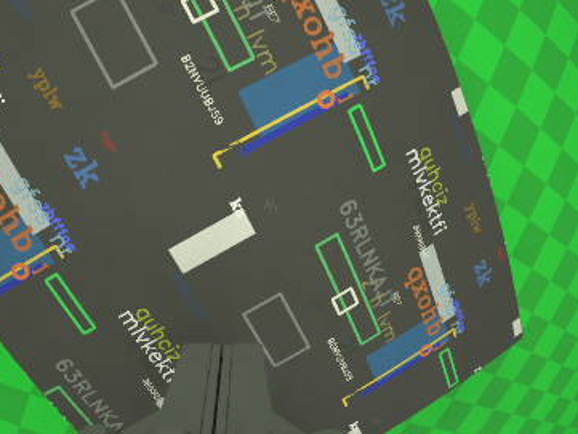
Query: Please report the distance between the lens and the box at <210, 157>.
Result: 115 mm
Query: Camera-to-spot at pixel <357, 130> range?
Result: 124 mm
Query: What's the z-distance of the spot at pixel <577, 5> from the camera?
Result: 169 mm
